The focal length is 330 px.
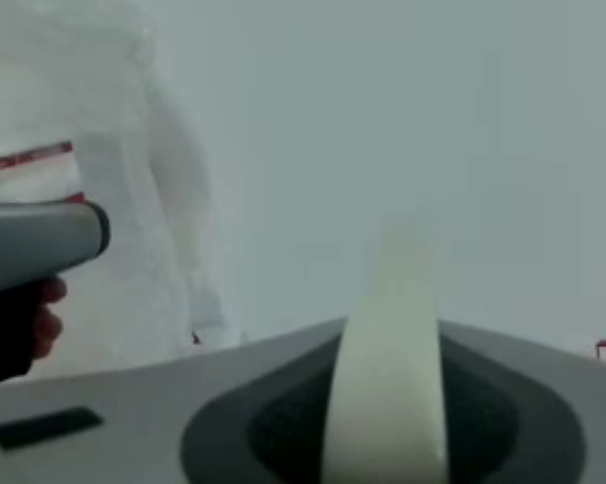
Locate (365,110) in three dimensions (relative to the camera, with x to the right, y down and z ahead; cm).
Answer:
(8.5, -18.7, 44.0)

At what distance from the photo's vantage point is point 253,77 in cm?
41.5

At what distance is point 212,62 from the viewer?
0.405m

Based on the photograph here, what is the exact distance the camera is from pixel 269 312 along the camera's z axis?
551mm

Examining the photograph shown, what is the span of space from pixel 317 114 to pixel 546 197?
0.465m

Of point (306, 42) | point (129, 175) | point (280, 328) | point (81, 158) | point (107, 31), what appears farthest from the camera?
point (280, 328)

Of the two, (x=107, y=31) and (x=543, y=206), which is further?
(x=543, y=206)

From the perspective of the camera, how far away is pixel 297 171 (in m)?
0.469

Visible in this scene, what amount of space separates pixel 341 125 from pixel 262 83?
4.91 inches

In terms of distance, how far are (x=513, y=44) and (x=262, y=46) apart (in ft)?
1.362

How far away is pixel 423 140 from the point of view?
1.516 ft

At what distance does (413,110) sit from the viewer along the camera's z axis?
0.443 metres

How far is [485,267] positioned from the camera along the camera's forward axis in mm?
561

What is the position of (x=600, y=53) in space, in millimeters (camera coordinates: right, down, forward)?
(590, -352, 411)

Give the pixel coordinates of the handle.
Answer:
(384, 408)

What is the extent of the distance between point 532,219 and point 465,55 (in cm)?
34.3

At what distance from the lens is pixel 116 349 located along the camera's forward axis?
1.050ft

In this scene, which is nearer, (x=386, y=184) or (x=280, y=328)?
(x=386, y=184)
